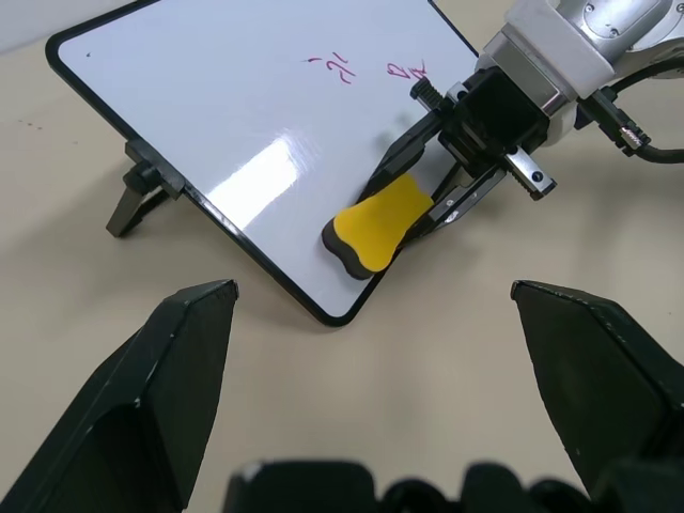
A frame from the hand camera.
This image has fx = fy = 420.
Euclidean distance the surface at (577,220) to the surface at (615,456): 23.5 cm
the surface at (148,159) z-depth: 18.9 cm
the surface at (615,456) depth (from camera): 6.7 cm
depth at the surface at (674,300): 22.3 cm
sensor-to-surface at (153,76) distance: 20.6 cm
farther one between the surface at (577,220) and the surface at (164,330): the surface at (577,220)
